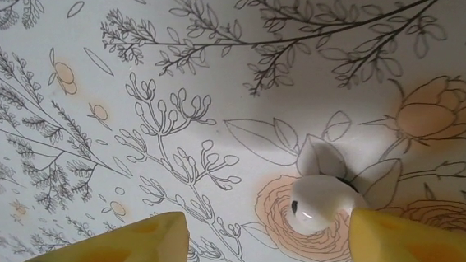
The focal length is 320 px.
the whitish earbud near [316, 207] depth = 0.092 m.
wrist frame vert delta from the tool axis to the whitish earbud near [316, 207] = 0.005 m up.
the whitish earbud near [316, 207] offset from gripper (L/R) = 0.014 m right.
